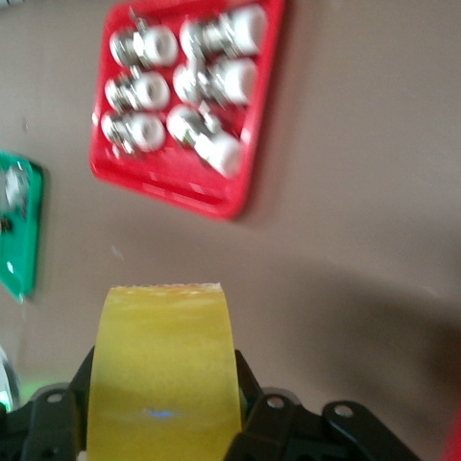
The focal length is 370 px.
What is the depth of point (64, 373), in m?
0.792
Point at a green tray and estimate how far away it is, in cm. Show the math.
Location: (12, 249)
Opposite edges: (8, 290), (18, 155)
Span in the image = sqrt((18 - 8)^2 + (290 - 155)^2) = 135 px
True span: about 33.7 cm
Distance = focal length * true span / span in the image = 370 * 33.7 / 135 = 92.4 cm
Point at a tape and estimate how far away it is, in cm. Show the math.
Location: (164, 400)
Opposite edges: (91, 372), (236, 372)
Span in the image = 236 - 91 = 145 px
True span: about 5.0 cm
Distance = focal length * true span / span in the image = 370 * 5.0 / 145 = 12.8 cm
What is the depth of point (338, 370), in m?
0.367
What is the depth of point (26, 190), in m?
0.830
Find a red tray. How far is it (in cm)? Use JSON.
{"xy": [172, 175], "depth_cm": 51.4}
